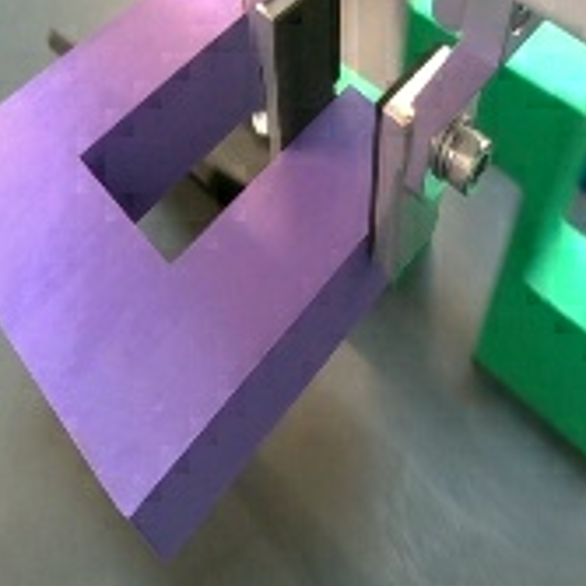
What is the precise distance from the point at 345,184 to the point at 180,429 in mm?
68

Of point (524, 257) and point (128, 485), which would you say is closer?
point (128, 485)

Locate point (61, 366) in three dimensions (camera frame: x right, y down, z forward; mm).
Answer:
(-56, 13, 135)

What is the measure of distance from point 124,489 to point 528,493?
0.148m

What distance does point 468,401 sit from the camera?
218 mm

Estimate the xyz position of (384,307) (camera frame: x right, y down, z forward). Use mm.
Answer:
(41, 5, 242)

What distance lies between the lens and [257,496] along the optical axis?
0.663 feet

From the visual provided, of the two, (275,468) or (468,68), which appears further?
(275,468)

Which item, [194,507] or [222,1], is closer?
[194,507]

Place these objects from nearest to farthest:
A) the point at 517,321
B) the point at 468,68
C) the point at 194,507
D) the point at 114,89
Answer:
the point at 468,68 < the point at 194,507 < the point at 114,89 < the point at 517,321

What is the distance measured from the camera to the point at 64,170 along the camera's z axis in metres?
0.161

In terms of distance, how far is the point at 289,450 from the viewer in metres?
0.211

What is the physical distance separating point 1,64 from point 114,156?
0.212 m

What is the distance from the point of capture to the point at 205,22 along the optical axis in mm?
186

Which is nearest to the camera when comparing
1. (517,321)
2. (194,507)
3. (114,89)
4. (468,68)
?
(468,68)

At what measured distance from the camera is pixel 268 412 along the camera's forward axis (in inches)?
5.92

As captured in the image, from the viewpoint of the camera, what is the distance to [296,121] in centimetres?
17.2

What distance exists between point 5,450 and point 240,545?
97 mm

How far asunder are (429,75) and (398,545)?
0.413ft

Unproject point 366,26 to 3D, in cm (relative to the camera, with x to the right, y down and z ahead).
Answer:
(4.7, -12.7, 34.7)

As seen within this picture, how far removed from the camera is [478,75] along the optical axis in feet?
0.381

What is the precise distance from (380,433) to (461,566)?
4.7cm

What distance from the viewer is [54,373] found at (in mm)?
135
